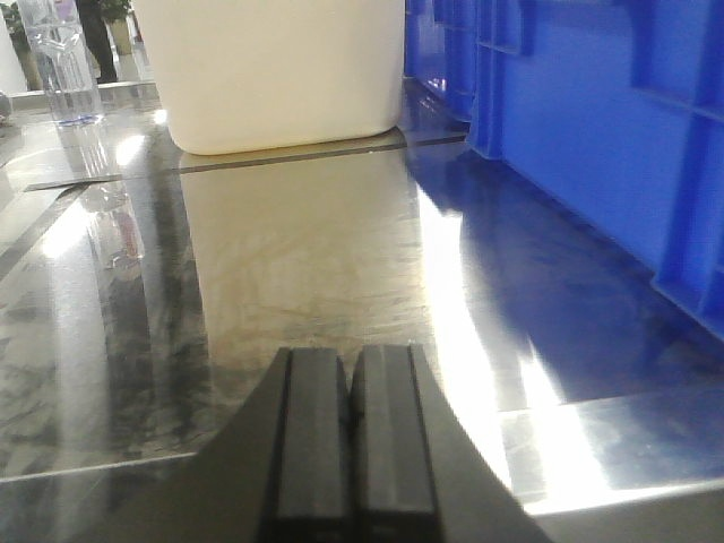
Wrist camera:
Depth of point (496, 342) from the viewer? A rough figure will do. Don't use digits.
twenty-four centimetres
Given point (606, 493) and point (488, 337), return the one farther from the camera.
point (488, 337)
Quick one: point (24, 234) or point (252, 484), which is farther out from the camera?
point (24, 234)
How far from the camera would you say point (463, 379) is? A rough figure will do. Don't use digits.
twenty-two centimetres
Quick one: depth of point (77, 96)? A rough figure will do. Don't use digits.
sixty-seven centimetres
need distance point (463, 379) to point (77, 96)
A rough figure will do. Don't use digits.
sixty-three centimetres
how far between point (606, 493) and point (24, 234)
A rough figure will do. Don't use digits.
thirty-eight centimetres
